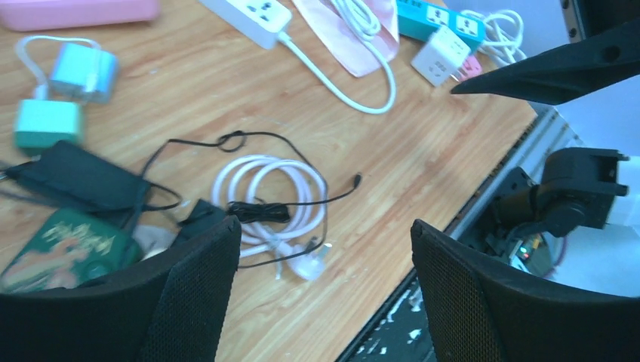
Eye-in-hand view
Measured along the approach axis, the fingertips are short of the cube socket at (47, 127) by 0.122 meters.
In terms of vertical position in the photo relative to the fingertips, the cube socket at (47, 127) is further up.
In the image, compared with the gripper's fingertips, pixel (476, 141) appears higher.
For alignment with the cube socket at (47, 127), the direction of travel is left.
